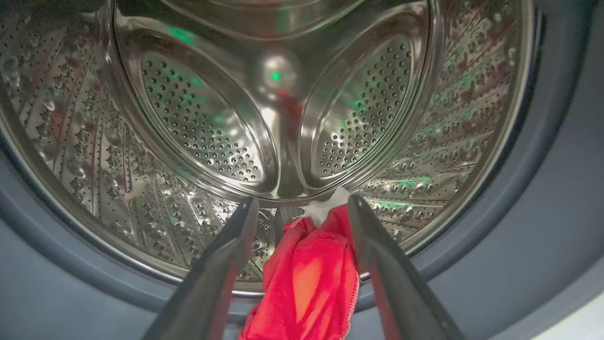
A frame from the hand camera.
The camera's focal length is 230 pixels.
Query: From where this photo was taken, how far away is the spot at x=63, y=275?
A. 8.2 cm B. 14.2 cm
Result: B
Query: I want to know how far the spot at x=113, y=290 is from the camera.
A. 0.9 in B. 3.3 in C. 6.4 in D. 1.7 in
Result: C
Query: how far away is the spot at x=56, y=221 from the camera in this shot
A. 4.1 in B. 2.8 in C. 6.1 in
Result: C
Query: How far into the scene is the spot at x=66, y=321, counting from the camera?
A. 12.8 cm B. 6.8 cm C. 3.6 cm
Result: A
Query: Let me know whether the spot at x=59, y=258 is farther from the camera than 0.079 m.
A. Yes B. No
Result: A
